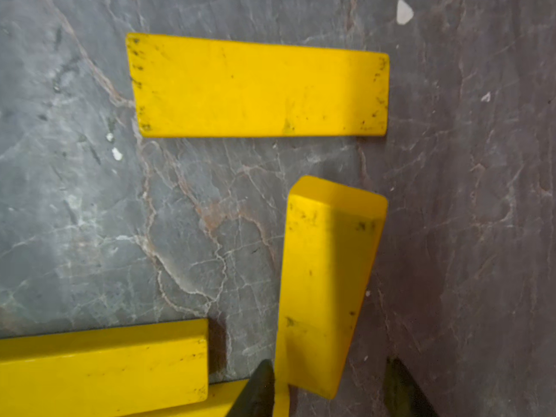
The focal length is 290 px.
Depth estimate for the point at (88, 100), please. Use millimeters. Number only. 113
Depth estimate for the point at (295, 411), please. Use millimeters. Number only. 159
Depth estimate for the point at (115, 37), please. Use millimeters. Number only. 109
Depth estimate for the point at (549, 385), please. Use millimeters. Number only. 194
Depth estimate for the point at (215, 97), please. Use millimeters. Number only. 104
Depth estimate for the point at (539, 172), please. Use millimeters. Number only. 151
